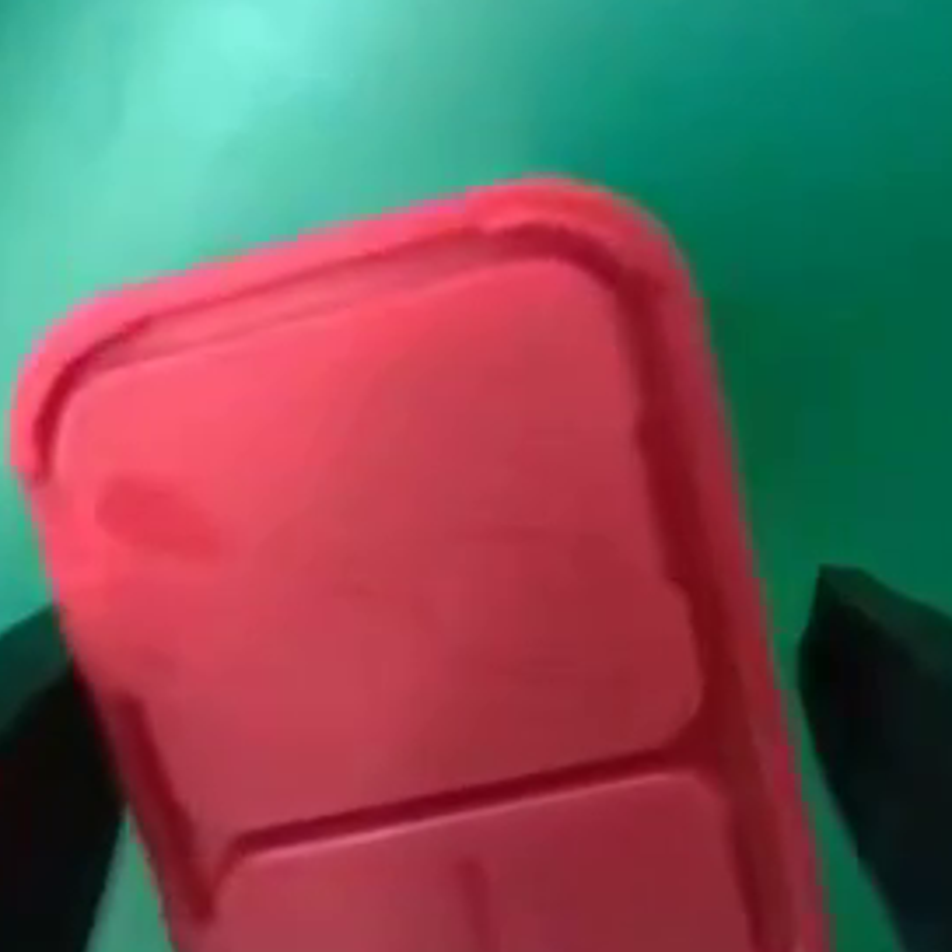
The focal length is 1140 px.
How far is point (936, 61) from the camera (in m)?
0.157
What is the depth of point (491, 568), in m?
0.083
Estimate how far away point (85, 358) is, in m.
0.084
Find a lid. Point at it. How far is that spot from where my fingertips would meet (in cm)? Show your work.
Where the fingertips would meet: pixel (469, 637), depth ≈ 11.0 cm
Lid: pixel (372, 435), depth ≈ 8.1 cm
Ahead = object depth - fingertip depth = 8.1 - 11.0 = -2.9 cm
Right of the fingertips ≈ -0.9 cm
Down from the fingertips ≈ -1.9 cm
Distance = √(ahead² + right² + down²) = √((-2.9)² + (-0.9)² + (-1.9)²) = 3.6 cm
